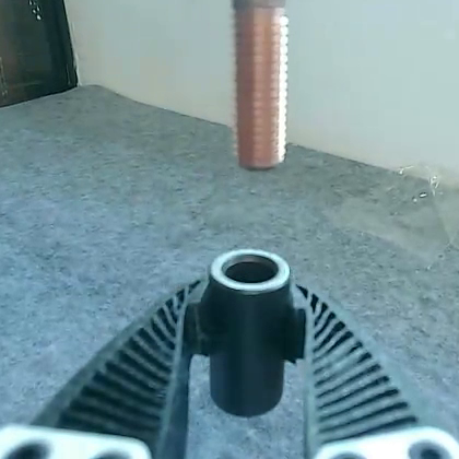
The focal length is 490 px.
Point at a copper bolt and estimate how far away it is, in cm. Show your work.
Location: (260, 24)
Endpoints: (261, 6), (261, 168)
Apparent size = 168 - 6 = 162 px
Physical size ≈ 2.8 cm
Distance = focal length · physical size / apparent size = 490 · 2.8 / 162 = 8.5 cm
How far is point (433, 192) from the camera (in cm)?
46.0
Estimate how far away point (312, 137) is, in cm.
55.9
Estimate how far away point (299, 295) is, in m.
0.122
